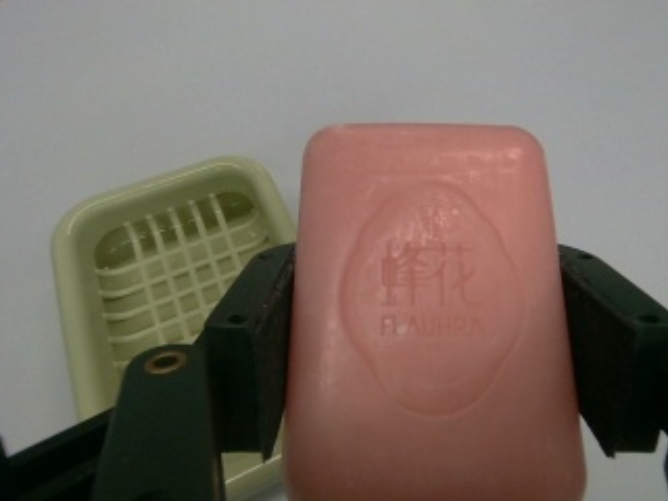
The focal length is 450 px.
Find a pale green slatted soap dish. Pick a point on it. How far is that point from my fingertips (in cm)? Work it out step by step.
Where the fingertips would meet: at (410, 280), depth ~ 11.4 cm
Pale green slatted soap dish: at (174, 272), depth ~ 17.9 cm
Forward = object depth - fingertip depth = 17.9 - 11.4 = 6.5 cm
Right of the fingertips ~ -8.8 cm
Down from the fingertips ~ 0.1 cm
Total distance = sqrt(forward**2 + right**2 + down**2) = sqrt(6.5**2 + (-8.8)**2 + 0.1**2) = 10.9 cm
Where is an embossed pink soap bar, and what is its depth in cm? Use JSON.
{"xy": [435, 314], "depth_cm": 7.8}
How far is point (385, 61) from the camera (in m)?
0.265
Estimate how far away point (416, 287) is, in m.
0.079
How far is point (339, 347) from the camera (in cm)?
7.7
